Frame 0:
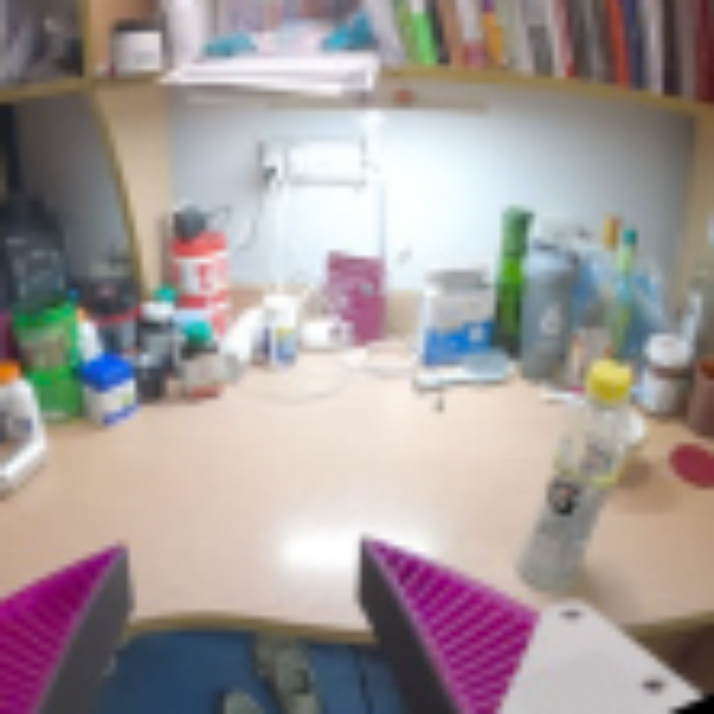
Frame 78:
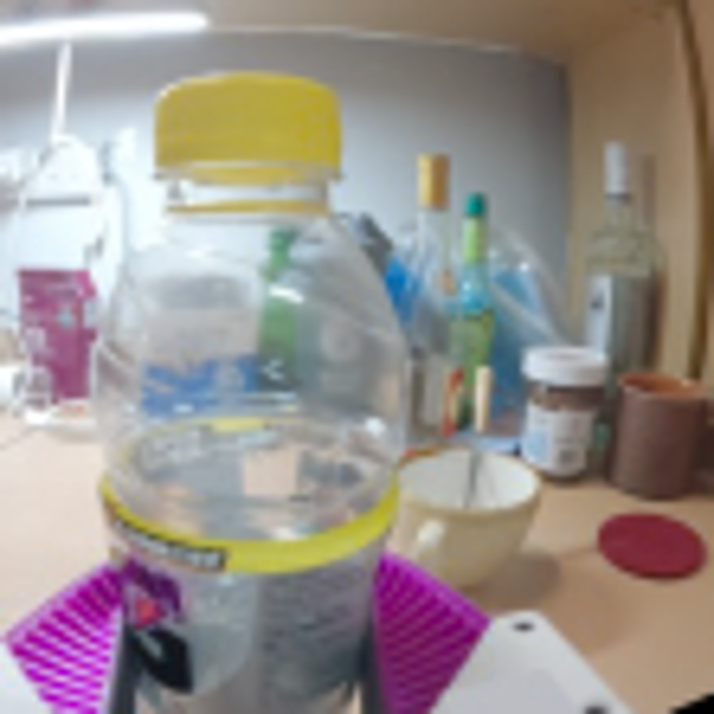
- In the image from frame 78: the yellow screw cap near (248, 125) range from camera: 3.5 inches
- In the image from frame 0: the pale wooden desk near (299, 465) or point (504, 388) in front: the pale wooden desk near (299, 465)
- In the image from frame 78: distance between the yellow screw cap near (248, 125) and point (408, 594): 4.0 inches
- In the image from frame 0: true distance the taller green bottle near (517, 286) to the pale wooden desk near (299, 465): 19.1 inches
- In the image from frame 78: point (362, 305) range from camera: 3.8 inches
